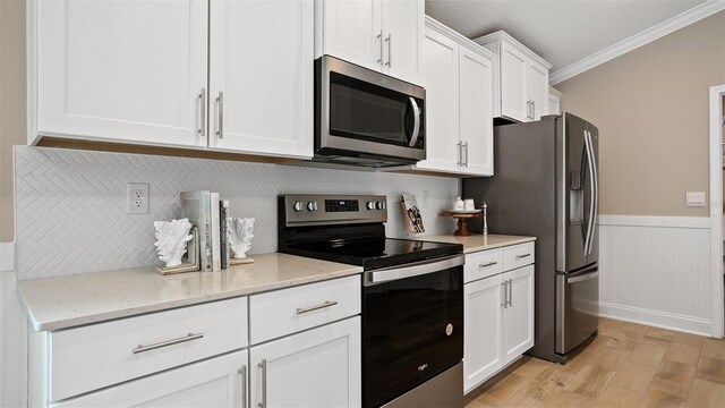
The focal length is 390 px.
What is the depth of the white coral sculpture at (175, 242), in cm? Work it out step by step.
Edges: (173, 219), (173, 267)
Physical span ≈ 17.3 cm
Apparent span = 267 - 219 = 48 px
Distance from the camera = focal length * physical span / apparent span = 390 * 17.3 / 48 = 140.6 cm
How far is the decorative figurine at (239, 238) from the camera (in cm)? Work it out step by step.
Edges: (241, 217), (240, 259)
Physical span ≈ 17.4 cm
Apparent span = sqrt((241 - 240)^2 + (259 - 217)^2) = 42 px
Distance from the camera = focal length * physical span / apparent span = 390 * 17.4 / 42 = 161.6 cm
